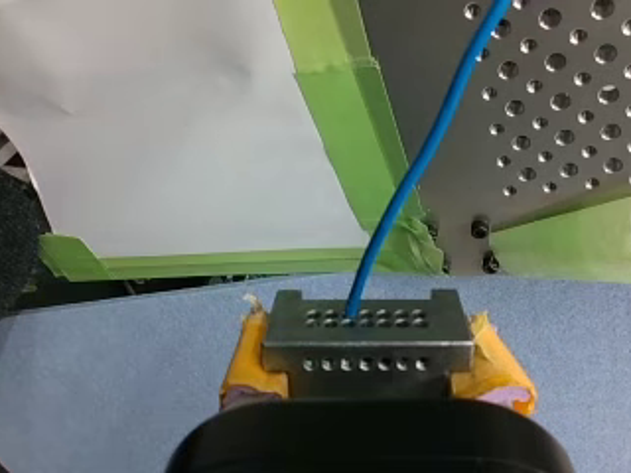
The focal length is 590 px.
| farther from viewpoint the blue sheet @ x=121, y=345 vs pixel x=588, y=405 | The blue sheet @ x=121, y=345 |
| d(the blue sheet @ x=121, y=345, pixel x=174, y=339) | 5.1 cm |
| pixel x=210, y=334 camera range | 48.6 cm |
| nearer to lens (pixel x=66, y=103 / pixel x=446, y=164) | Pixel x=446, y=164 |
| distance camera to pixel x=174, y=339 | 49.7 cm |
